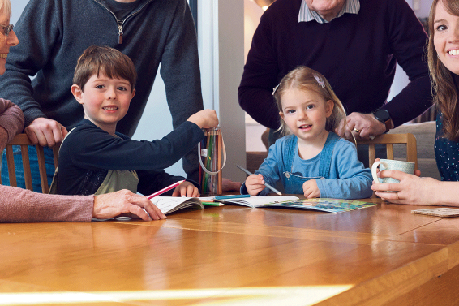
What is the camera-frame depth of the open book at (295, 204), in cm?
141.8
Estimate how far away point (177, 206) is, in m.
1.321
